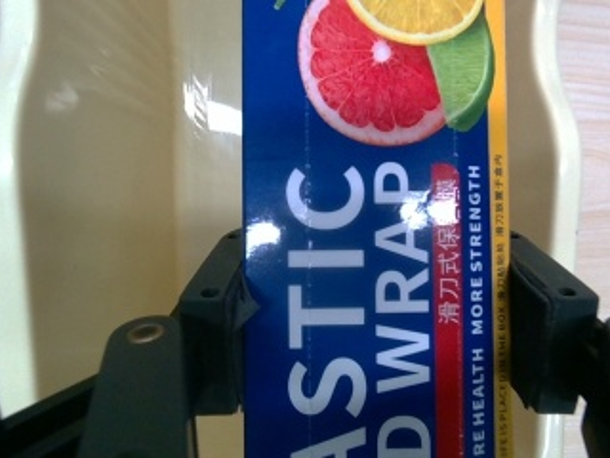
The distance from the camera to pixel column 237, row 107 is 25.6 cm.
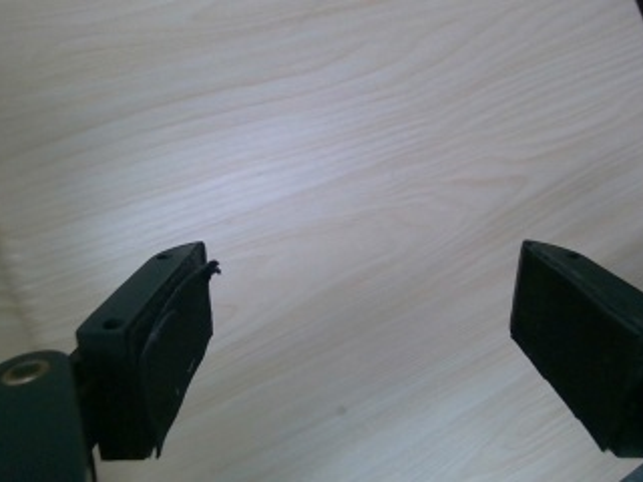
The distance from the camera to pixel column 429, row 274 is 30.4 cm.
